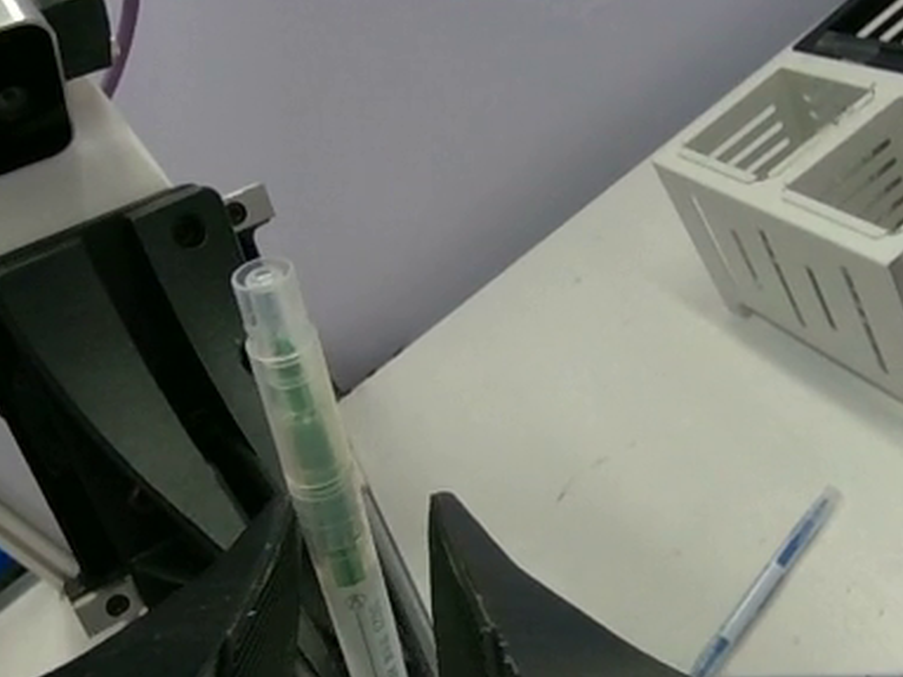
### Checking alignment with the white slatted box at pixel <887, 178>: does the arm go left or right?
Right.

### How much lateral travel brings the tool tip in line with the blue pen? No need to be exact.
Right by 9 inches.

### How much more must the gripper move forward for its fingers to be level with the blue pen? No need to be exact.
About 7 inches.

### How far must I push the gripper forward so the fingertips line up with the white slatted box at pixel <887, 178>? No need to be exact.
About 12 inches.

